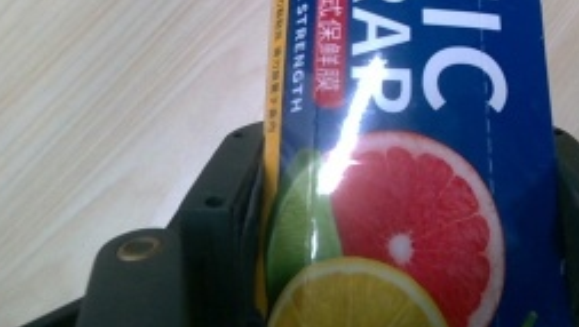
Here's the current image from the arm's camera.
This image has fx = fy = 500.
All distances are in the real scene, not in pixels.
Straight-line distance, pixel (x=152, y=156) to pixel (x=413, y=238)? Reply in plain English.
The 3D distance between pixel (x=152, y=156) and pixel (x=413, y=238) comes to 18.1 cm.
distance pixel (x=472, y=108) and pixel (x=24, y=21)
Reply in plain English.
Straight-line distance, pixel (x=472, y=108) to pixel (x=24, y=21): 23.4 cm.
Length of the straight line joining pixel (x=451, y=252) and pixel (x=319, y=325)? Reply in plain English.
The vector from pixel (x=451, y=252) to pixel (x=319, y=325) has a length of 2.1 cm.
Depth check: which is nearer the camera, pixel (x=451, y=252) or pixel (x=152, y=156)? Reply in plain English.
When pixel (x=451, y=252) and pixel (x=152, y=156) are compared by distance to the camera, the closer is pixel (x=451, y=252).
Who's farther from the camera here, pixel (x=24, y=21) or pixel (x=413, y=238)? Reply in plain English.
Out of pixel (x=24, y=21) and pixel (x=413, y=238), the one further from the camera is pixel (x=24, y=21).
What's the depth of pixel (x=472, y=108) in this frame? Reply in plain English.
From where the picture was taken, pixel (x=472, y=108) is about 7.4 cm away.
